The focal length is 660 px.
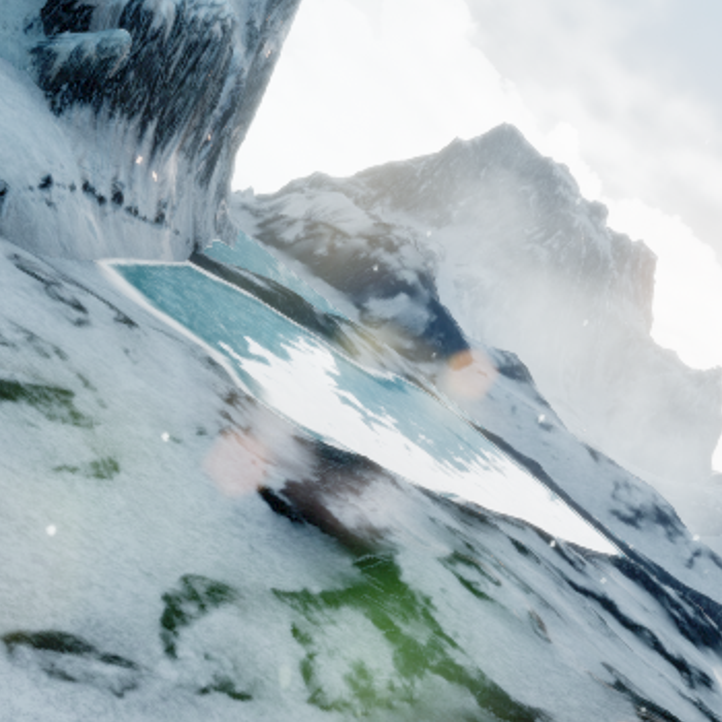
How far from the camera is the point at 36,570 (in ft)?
12.9

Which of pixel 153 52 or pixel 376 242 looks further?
pixel 376 242

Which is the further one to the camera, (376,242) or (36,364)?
(376,242)

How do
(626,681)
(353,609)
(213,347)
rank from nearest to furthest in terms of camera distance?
(353,609) < (626,681) < (213,347)

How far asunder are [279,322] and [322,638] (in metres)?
17.5

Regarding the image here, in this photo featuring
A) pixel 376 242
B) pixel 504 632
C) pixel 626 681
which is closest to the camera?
pixel 504 632

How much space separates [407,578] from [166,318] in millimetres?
7913

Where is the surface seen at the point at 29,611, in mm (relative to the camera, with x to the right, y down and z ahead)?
(-1840, 1406, 3599)

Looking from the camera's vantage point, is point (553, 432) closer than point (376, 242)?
Yes

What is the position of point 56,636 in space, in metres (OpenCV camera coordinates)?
(-1.67, 1.52, 3.54)

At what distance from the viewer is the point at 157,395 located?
307 inches

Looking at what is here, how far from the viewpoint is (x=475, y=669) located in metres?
5.57

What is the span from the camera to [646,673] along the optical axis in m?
9.63

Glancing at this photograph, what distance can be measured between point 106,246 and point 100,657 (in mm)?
11456

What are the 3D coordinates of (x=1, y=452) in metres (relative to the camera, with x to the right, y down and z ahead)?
(-2.60, 0.68, 4.77)

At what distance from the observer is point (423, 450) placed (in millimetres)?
19779

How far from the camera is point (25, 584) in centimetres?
378

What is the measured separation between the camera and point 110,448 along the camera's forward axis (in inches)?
232

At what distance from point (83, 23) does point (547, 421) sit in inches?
1261

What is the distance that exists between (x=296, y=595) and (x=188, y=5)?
14982mm

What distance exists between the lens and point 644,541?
3308 centimetres

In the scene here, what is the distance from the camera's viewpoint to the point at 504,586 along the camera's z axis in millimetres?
7993

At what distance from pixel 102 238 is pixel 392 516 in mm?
8932
